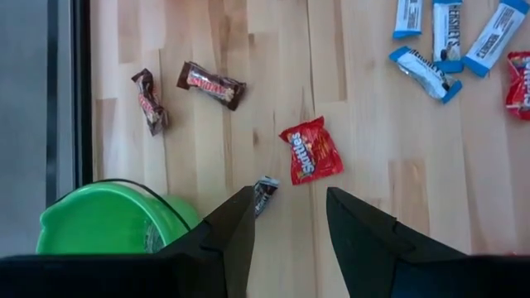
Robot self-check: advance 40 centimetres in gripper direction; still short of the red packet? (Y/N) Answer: N.
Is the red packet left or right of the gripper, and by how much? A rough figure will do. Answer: 5 centimetres right.
